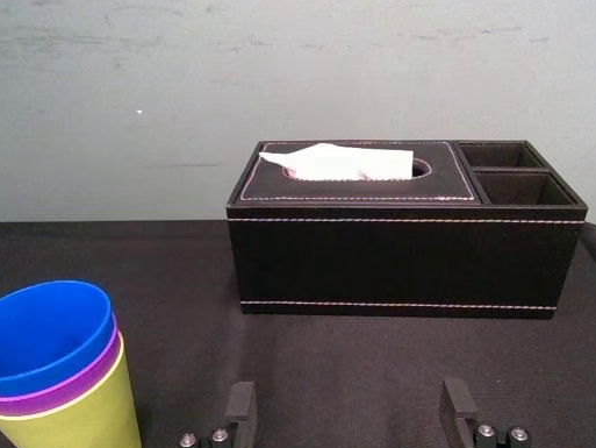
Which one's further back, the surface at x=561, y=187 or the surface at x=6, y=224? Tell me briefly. the surface at x=6, y=224
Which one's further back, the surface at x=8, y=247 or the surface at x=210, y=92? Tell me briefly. the surface at x=210, y=92
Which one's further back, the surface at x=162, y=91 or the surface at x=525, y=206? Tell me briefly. the surface at x=162, y=91
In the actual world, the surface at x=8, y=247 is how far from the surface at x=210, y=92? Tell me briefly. Best guess: 13.8 inches.
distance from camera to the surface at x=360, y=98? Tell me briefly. It's 26.5 inches away.
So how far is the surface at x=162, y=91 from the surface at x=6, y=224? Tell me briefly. Looks like 11.6 inches.
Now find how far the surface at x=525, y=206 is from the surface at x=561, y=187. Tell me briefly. Around 1.9 inches.
